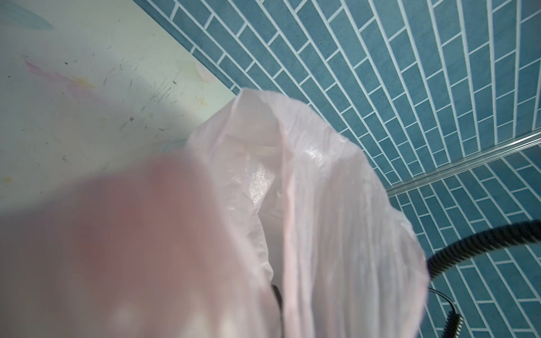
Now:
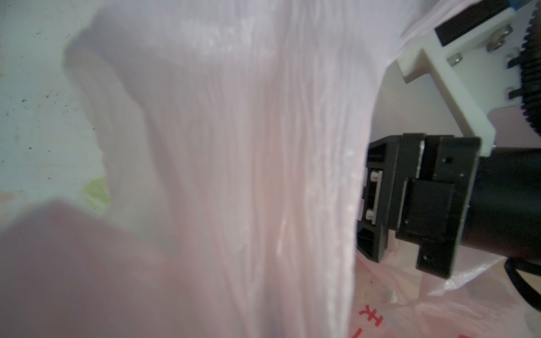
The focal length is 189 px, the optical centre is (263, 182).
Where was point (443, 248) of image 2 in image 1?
moved
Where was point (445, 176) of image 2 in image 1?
moved
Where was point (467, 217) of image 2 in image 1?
moved
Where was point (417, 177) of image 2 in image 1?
moved
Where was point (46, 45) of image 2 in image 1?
out of view
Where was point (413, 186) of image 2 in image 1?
moved
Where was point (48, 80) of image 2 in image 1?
out of view
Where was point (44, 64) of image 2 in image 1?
out of view
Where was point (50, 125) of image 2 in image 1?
out of view
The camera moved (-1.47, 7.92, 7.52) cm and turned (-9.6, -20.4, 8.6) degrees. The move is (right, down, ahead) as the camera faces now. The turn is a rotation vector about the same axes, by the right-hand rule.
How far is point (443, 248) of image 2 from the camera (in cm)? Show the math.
Same point in image 1: it moved, so can't triangulate
Depth ~ 8.2 cm
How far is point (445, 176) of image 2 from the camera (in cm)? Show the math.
Same point in image 1: it moved, so can't triangulate
Depth ~ 8.4 cm
